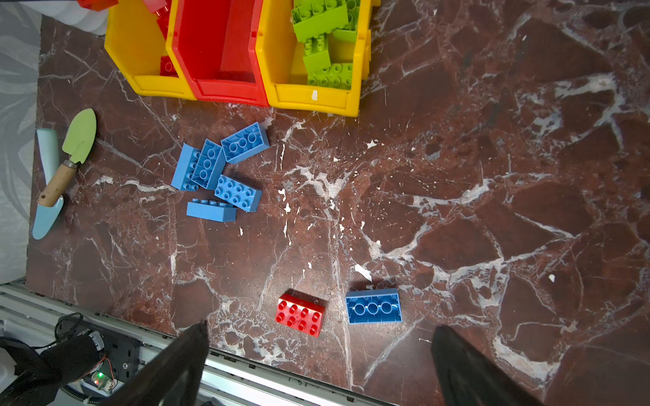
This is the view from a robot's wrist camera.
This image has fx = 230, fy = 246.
Q: If the box drawn around the blue lego at (373, 306) is expanded until it covers the blue brick at (247, 142) too, which vertical edge of the box stays where it was, the left or right one?
A: right
Q: Would the left-right distance between the blue brick at (247, 142) and the blue lego at (373, 306) start shrinking if the blue brick at (247, 142) rolled toward the right of the picture?
A: yes
